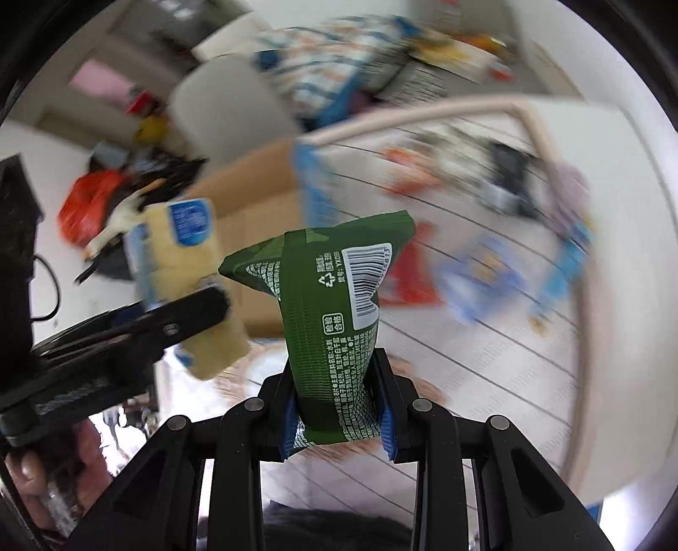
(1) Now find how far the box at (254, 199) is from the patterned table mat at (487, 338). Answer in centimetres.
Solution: I'd say 41.7 centimetres.
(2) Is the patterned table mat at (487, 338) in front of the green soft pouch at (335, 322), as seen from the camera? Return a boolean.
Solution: False
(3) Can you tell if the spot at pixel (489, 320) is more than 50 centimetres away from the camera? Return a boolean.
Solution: False
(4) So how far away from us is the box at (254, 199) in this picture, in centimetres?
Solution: The camera is 42.5 centimetres from the box at (254, 199).
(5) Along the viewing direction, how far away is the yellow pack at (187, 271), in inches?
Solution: It's about 5.4 inches away.
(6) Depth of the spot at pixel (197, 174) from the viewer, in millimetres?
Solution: About 1822 millimetres from the camera.
